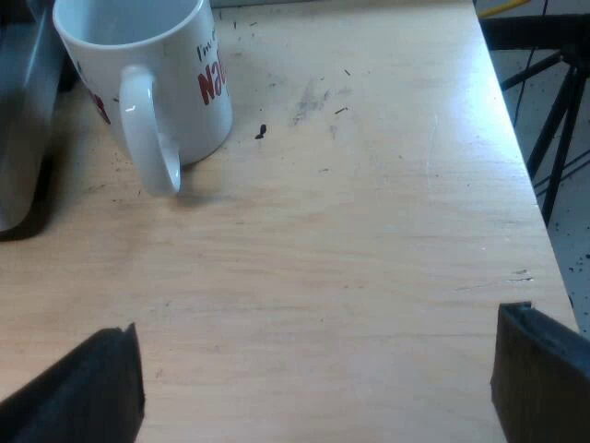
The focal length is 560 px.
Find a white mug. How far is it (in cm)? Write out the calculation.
Location: (144, 55)
Edge pixels: (97, 106), (218, 45)
Span in pixels = √((218 − 97)² + (106 − 45)²) = 136 px
Physical span ≈ 7.7 cm
Depth = focal length × physical span / span in pixels = 560 × 7.7 / 136 = 31.7 cm
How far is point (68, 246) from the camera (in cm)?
33.2
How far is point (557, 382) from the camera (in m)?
0.08
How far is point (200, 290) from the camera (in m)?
0.31
